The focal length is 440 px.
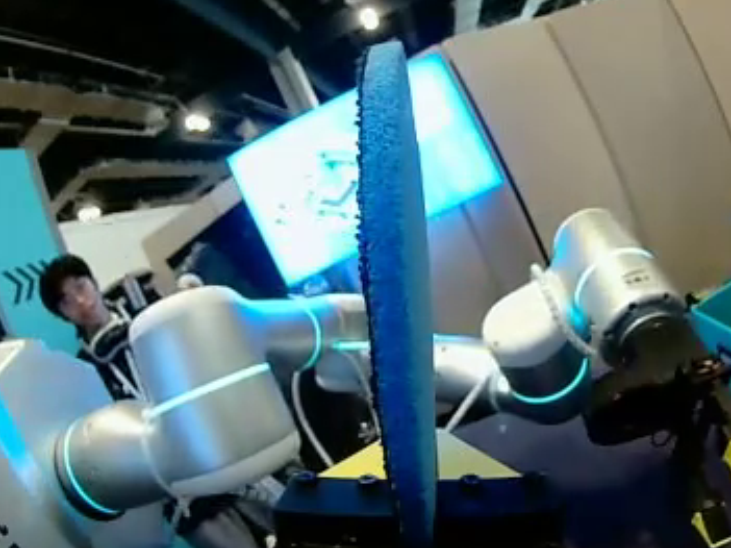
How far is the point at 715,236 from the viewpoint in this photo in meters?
1.901

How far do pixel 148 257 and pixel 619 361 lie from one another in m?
2.900

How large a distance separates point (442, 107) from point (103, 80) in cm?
476.4

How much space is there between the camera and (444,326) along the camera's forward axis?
7.038 ft

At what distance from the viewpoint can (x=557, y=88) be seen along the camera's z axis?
1876mm

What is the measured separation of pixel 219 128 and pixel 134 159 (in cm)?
134.4

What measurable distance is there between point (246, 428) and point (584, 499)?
546 mm

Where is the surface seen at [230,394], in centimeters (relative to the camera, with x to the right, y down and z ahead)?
(-11.8, 10.2, 35.4)

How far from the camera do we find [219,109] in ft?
18.885

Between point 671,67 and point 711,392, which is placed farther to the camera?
point 671,67

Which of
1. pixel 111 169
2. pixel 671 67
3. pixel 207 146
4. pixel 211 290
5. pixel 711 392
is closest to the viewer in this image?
pixel 711 392

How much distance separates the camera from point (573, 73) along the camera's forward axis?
189.7cm

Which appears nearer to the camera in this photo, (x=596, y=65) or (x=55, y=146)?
(x=596, y=65)

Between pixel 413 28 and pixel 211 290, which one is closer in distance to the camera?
pixel 211 290

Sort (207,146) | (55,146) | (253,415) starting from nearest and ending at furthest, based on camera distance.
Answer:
(253,415) → (55,146) → (207,146)

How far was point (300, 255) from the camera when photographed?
6.249 feet

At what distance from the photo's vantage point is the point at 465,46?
1777mm

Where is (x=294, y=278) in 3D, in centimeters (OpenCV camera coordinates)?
(-31.4, 1.8, 192.8)

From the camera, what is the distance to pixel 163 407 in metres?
0.345

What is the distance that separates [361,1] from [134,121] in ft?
11.280

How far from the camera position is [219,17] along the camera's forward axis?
13.721 ft

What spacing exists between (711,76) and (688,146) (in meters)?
0.479

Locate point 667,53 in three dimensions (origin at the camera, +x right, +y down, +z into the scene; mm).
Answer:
(1608, -1228, 1753)
